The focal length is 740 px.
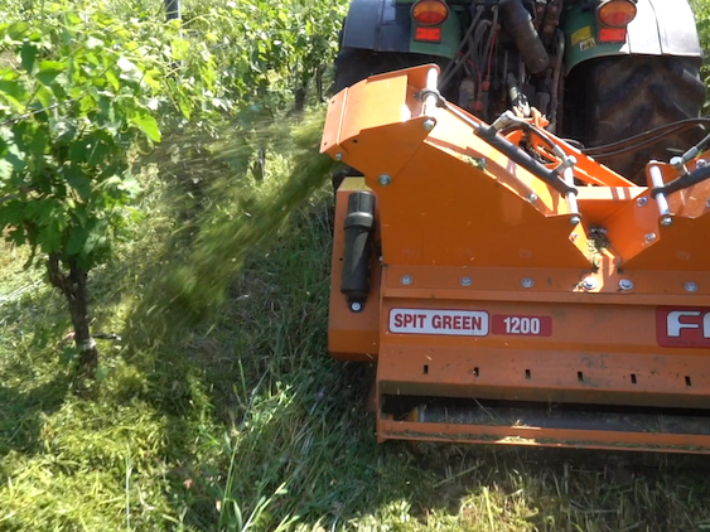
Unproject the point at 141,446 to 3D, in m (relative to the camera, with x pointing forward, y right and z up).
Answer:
(2.61, -0.75, -0.63)

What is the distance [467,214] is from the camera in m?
2.28

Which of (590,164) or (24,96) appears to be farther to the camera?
(590,164)

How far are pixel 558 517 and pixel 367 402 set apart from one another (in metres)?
0.77

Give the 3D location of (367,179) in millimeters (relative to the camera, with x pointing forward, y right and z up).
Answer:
(2203, 38, 259)

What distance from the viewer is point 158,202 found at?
3839 millimetres

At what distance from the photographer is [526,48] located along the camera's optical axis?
3.11 m

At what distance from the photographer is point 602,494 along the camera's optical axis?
244cm

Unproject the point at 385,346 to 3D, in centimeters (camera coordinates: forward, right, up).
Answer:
(245, 10, -27)

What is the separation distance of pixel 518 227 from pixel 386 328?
0.55m

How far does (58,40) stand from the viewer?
2499 mm

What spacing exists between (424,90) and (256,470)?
137 centimetres

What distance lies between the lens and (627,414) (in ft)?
7.80

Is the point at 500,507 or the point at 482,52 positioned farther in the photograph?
the point at 482,52

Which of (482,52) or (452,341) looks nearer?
(452,341)

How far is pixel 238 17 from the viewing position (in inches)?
140

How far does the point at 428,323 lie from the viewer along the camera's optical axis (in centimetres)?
243

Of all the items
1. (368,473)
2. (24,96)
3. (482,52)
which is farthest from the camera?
(482,52)

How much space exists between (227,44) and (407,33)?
0.84 m

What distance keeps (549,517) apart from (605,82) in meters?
1.89

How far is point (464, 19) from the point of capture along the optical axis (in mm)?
3388

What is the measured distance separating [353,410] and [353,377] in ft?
0.58

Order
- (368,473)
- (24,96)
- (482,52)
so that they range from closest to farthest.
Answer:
1. (24,96)
2. (368,473)
3. (482,52)
